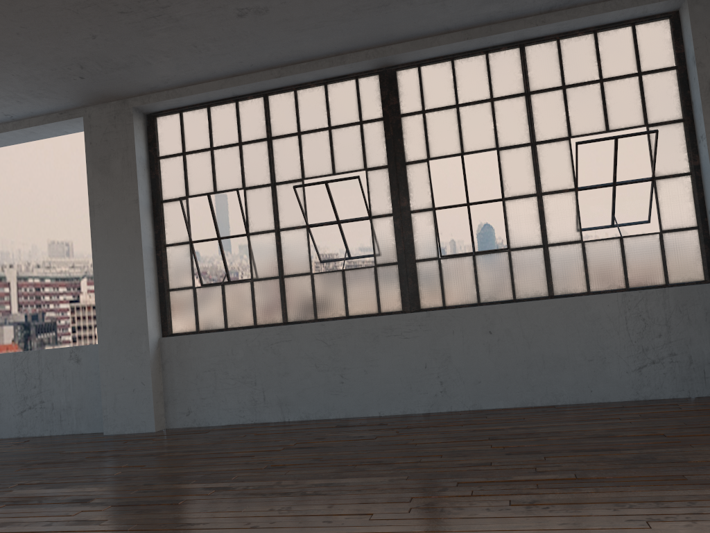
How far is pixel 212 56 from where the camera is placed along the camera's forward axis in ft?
17.5

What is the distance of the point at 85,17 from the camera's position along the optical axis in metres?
4.53

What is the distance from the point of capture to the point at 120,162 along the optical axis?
605cm

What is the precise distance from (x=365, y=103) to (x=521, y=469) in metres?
3.76

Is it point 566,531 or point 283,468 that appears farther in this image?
point 283,468

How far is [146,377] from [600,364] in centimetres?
411

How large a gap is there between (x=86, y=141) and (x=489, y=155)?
156 inches

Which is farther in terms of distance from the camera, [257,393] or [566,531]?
[257,393]

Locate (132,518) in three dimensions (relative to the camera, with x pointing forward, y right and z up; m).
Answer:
(2.94, -1.06, -1.12)

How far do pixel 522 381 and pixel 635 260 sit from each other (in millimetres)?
1377

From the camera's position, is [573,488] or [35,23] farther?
[35,23]

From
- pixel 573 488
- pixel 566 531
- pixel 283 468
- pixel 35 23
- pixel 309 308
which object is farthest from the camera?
pixel 309 308

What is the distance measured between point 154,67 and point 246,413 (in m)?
3.25

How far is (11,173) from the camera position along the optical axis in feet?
31.7

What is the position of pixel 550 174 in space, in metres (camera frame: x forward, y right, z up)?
(5.33, 1.69, 0.94)

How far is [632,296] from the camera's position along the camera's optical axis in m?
5.05

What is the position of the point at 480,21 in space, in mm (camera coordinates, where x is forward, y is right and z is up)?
(5166, 1058, 2204)

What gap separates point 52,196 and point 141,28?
628cm

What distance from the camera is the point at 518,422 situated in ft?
14.9

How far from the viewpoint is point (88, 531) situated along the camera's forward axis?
2801 millimetres

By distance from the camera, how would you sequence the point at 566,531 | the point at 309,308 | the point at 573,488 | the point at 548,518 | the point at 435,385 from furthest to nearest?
the point at 309,308 > the point at 435,385 > the point at 573,488 > the point at 548,518 > the point at 566,531

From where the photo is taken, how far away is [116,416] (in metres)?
5.94

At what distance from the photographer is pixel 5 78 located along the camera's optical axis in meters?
5.38
